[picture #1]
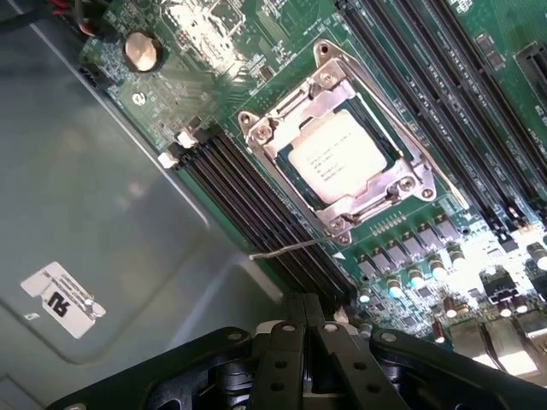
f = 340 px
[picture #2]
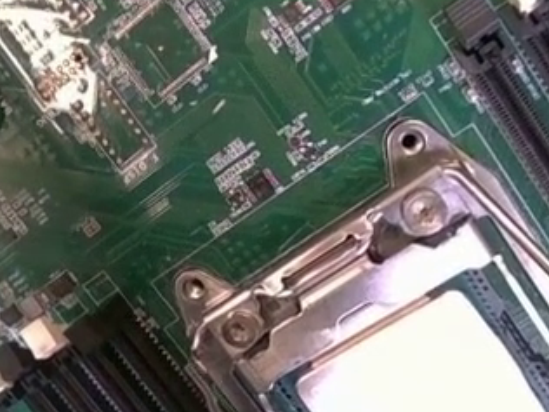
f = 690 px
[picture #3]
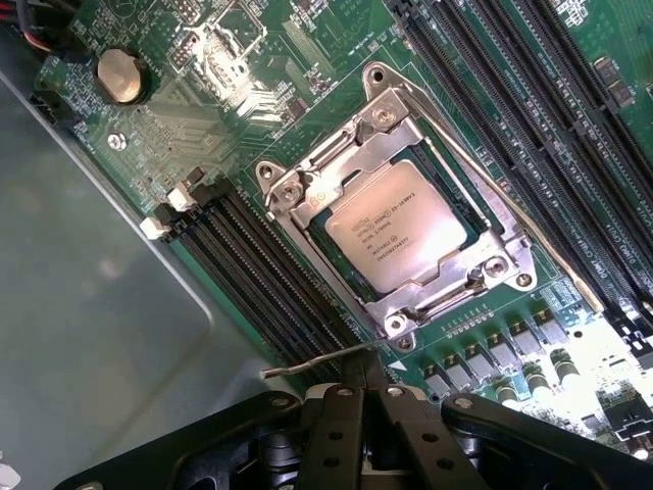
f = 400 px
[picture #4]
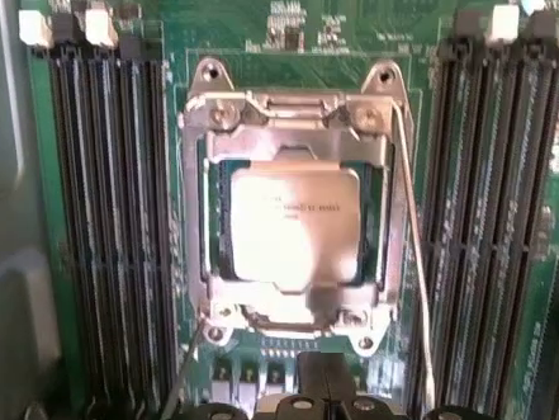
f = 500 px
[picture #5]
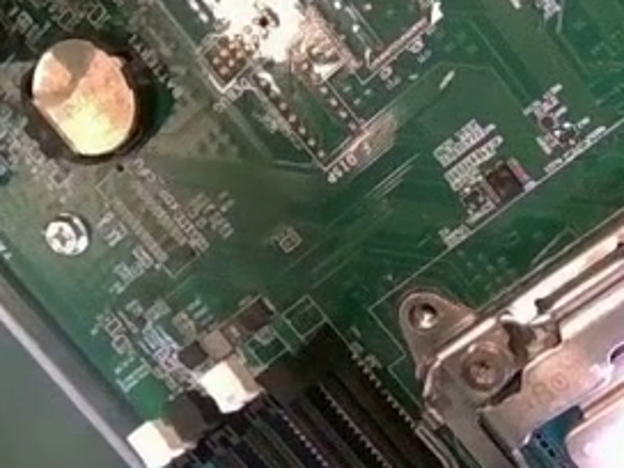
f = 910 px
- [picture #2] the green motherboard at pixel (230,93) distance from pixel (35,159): 4.7 cm
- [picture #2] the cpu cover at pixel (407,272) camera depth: 14.2 cm
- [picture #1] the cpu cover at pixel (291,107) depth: 17.8 cm
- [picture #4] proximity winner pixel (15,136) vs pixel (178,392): pixel (15,136)
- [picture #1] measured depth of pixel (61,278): 13.7 cm
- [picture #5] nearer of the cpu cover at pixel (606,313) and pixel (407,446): the cpu cover at pixel (606,313)
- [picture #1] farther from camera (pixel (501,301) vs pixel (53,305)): pixel (501,301)
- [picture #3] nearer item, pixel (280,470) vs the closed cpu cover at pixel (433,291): pixel (280,470)
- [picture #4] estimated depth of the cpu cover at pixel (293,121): 15.8 cm
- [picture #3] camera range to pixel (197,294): 18.7 cm
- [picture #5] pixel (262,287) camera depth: 16.7 cm
